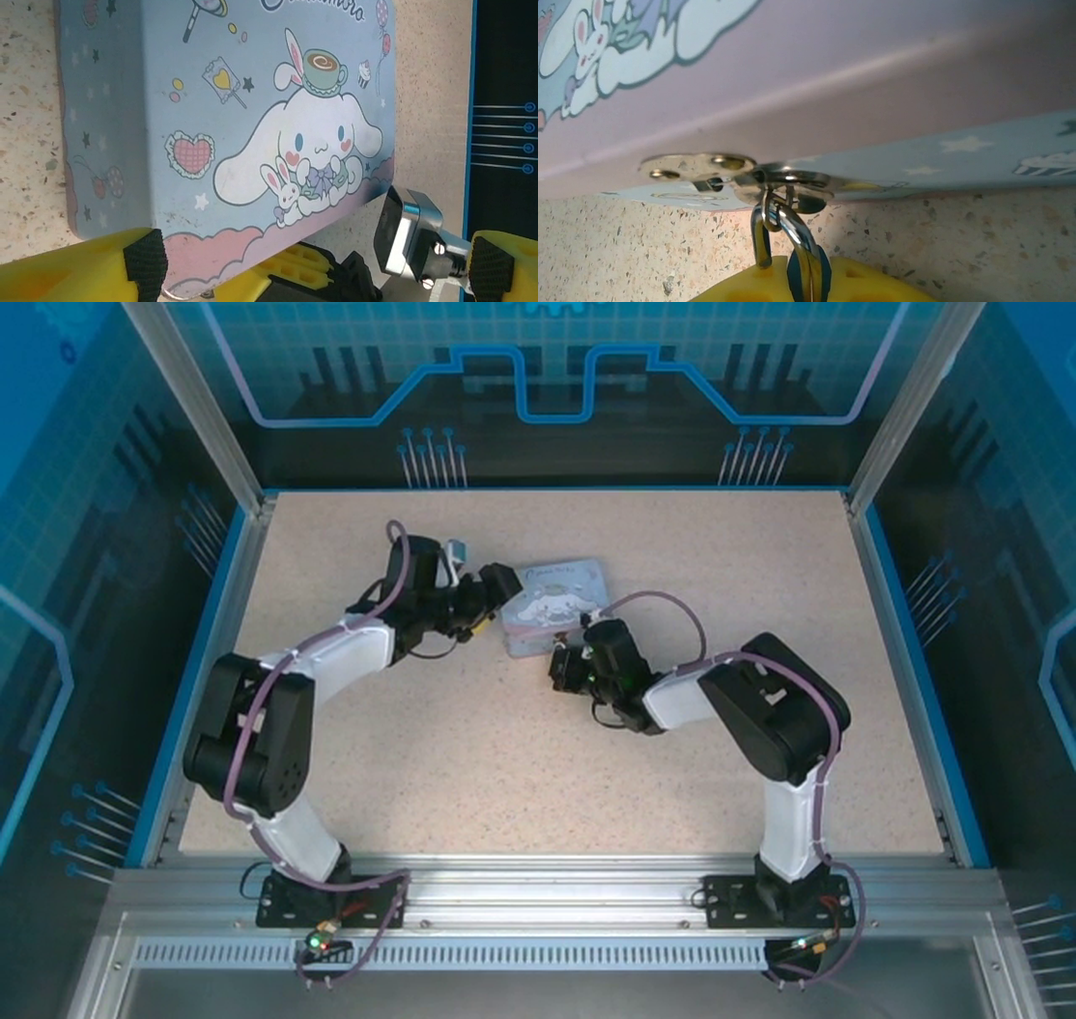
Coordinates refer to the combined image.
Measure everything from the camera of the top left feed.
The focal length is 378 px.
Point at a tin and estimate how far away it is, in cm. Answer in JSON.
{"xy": [193, 72], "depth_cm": 12.4}
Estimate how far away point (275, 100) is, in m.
0.15
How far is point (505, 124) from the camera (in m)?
0.70
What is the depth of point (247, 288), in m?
0.19
